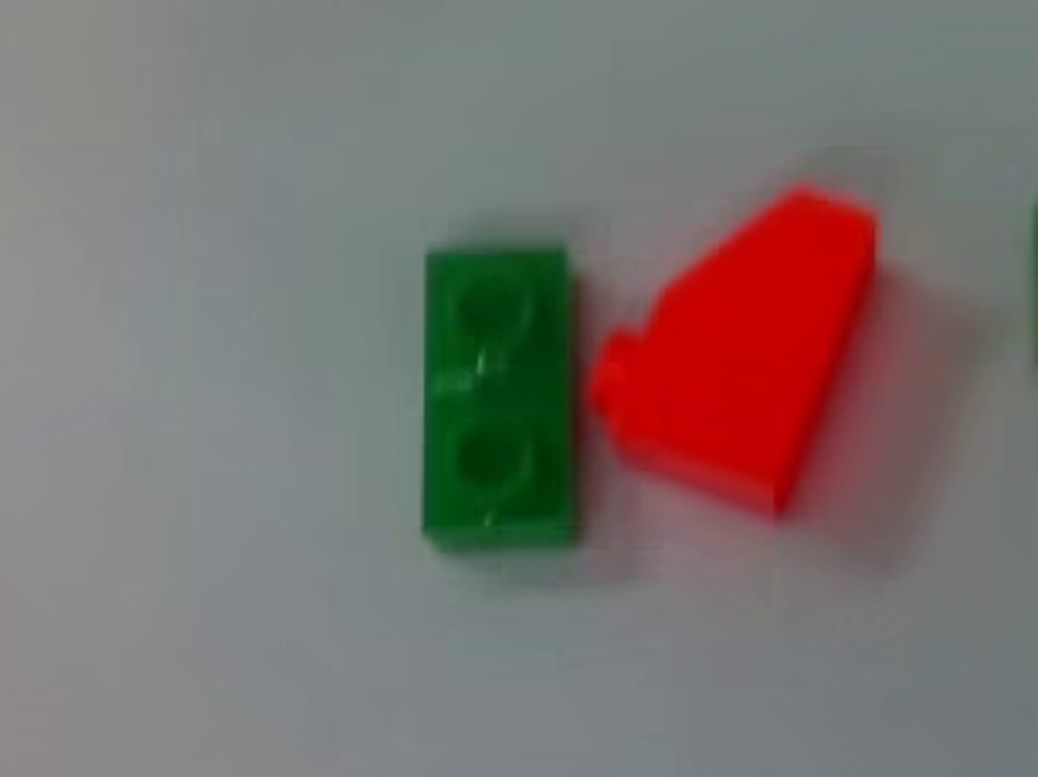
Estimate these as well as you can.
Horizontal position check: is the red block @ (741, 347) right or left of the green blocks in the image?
right
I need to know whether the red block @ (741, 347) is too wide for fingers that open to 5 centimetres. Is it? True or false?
False
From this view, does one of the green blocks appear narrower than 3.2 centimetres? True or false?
True
